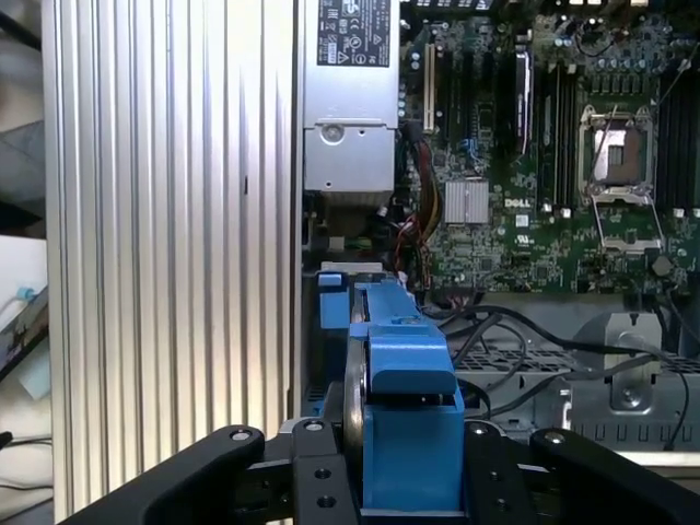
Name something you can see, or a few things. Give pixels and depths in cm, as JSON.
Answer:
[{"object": "square silver heatsink", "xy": [467, 203], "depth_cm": 44.1}, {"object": "green motherboard", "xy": [492, 131], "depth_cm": 44.4}, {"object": "disk", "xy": [404, 362], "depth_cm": 10.1}]

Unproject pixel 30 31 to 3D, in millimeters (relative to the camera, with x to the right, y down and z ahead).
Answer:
(-462, -344, 621)

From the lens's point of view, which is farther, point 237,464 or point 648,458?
point 648,458

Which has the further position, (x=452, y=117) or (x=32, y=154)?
(x=32, y=154)

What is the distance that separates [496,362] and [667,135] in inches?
11.72

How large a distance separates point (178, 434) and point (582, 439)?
18.20 inches

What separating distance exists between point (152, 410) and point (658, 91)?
2.082 ft

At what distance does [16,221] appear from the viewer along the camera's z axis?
2.192 feet

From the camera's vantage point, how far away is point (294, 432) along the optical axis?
110 millimetres

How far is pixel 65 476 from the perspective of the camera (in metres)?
0.476

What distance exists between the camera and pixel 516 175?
44.6cm

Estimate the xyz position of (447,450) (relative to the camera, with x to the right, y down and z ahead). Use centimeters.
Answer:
(2.2, 4.1, 9.8)

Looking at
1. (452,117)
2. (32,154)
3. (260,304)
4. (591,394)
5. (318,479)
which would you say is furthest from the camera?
(32,154)

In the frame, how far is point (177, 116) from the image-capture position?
464 mm

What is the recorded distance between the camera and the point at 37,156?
2.012 ft

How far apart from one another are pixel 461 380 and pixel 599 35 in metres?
0.372

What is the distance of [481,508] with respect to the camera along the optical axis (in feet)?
0.266

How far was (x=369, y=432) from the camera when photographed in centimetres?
9.8
